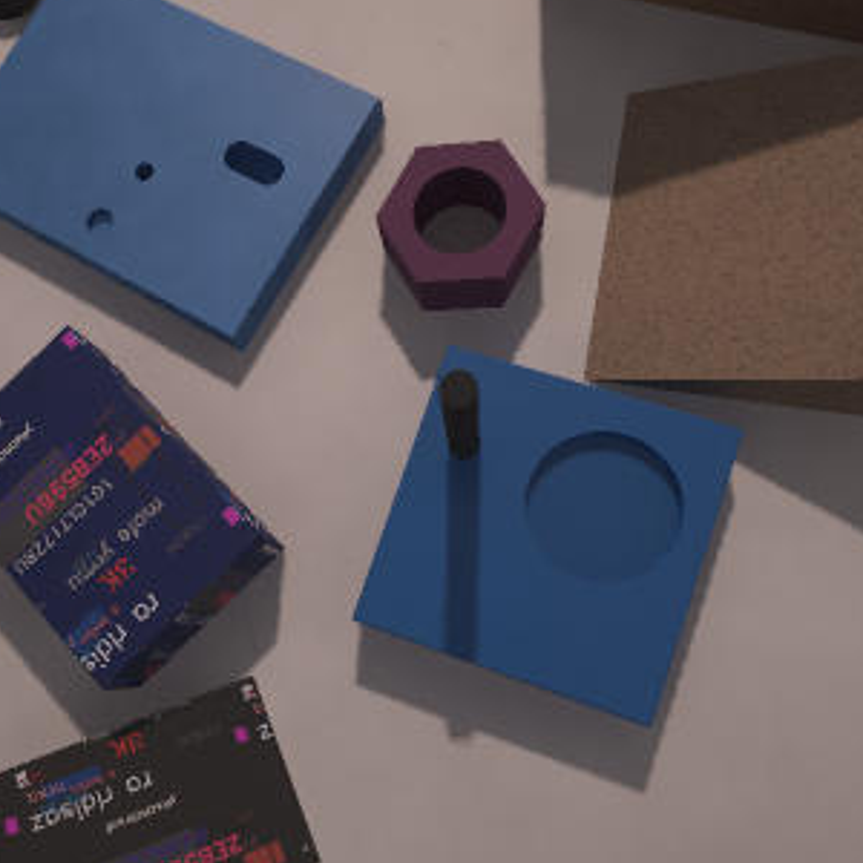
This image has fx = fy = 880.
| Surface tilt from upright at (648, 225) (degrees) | 66 degrees |
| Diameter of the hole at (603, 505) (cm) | 3.8 centimeters |
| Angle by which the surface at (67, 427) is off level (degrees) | 0 degrees |
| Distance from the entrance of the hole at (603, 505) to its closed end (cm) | 0.4 centimeters |
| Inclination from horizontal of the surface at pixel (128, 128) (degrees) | 0 degrees |
